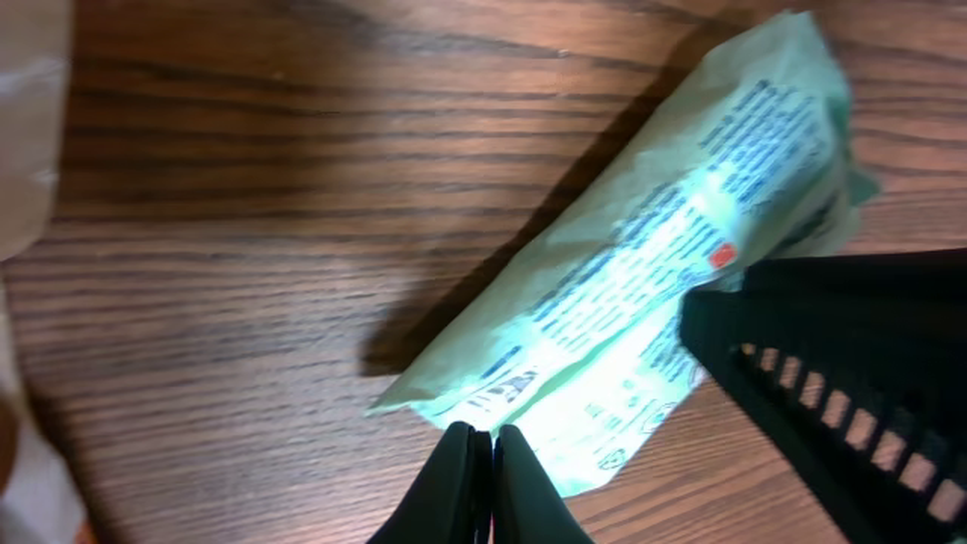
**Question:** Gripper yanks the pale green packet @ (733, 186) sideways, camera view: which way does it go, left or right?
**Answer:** Left.

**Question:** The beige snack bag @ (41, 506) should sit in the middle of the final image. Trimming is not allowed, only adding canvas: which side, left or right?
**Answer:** Left.

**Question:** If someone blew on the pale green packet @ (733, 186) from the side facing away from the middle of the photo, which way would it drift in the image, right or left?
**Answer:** Left.

